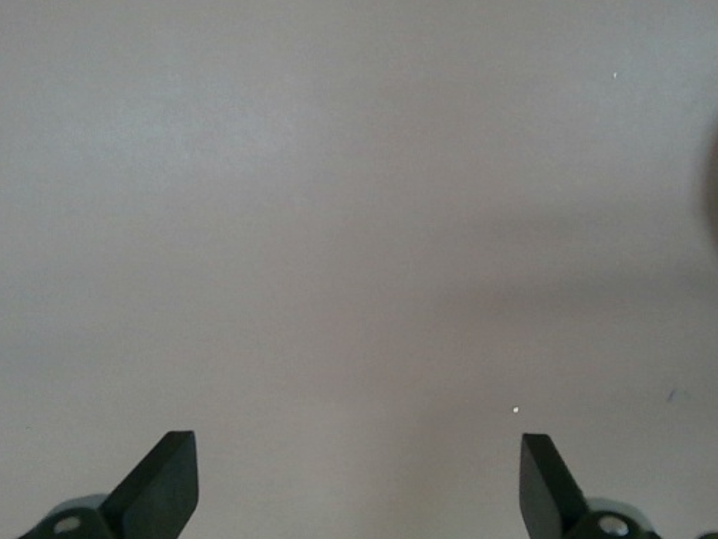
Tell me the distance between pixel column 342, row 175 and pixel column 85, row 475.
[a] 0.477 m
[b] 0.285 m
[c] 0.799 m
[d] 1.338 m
[a] 0.477 m
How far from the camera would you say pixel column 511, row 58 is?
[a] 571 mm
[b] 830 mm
[a] 571 mm
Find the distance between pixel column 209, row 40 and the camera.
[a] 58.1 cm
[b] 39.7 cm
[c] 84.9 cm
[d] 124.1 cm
[a] 58.1 cm
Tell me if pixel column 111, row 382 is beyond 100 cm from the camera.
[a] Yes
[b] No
[b] No
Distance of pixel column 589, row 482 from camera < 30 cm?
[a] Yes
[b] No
[b] No
